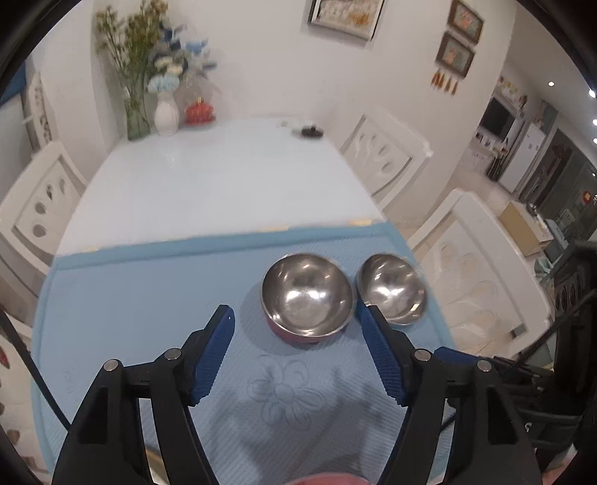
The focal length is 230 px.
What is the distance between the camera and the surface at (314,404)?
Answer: around 0.251 m
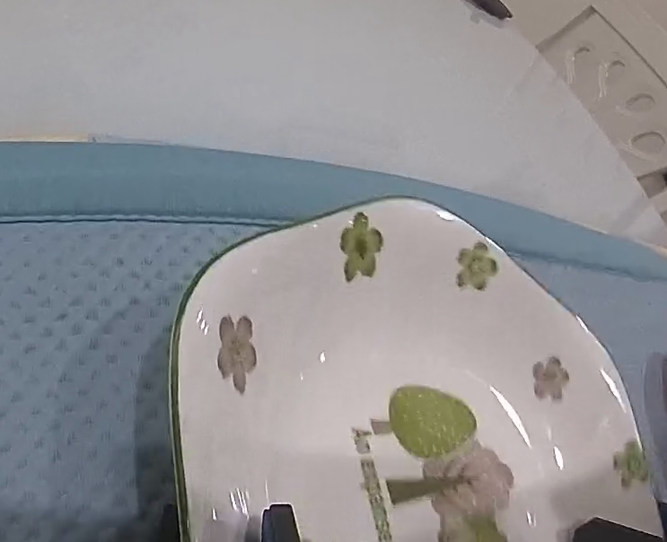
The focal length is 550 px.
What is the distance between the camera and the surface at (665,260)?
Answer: around 0.451 m
